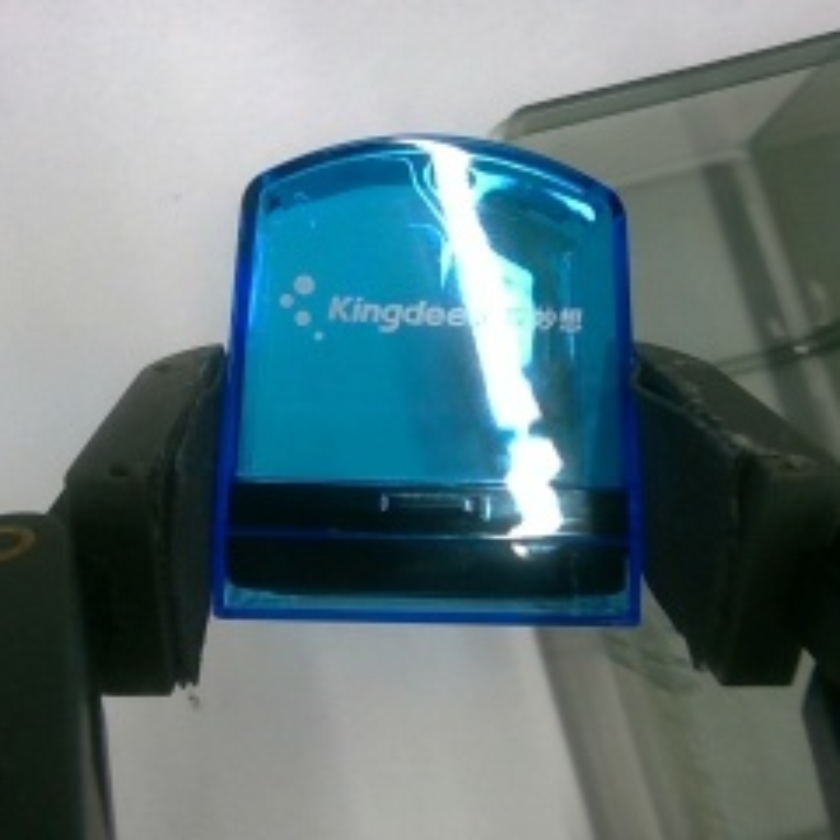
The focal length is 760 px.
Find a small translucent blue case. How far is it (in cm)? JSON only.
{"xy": [428, 498], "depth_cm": 8.9}
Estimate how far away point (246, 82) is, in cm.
18.2
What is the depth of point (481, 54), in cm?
18.1
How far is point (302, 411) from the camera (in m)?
0.090
